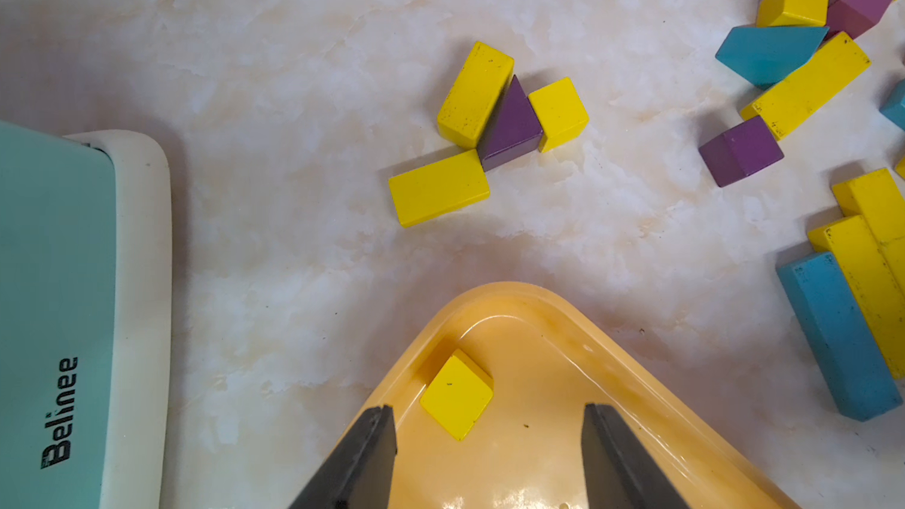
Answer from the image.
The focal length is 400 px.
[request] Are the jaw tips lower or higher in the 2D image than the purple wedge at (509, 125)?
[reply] Lower.
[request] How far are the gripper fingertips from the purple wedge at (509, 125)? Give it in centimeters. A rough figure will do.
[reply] 18 cm.
